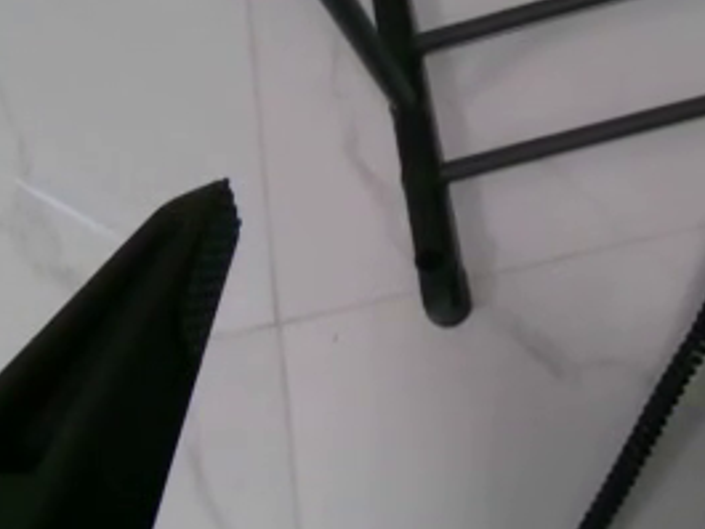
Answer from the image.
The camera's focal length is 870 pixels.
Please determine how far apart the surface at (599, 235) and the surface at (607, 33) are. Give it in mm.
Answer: 204mm
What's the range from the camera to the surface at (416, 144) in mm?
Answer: 791mm
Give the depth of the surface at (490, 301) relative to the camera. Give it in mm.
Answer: 762mm
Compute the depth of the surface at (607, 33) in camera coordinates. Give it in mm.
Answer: 793mm
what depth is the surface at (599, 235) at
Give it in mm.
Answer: 743mm
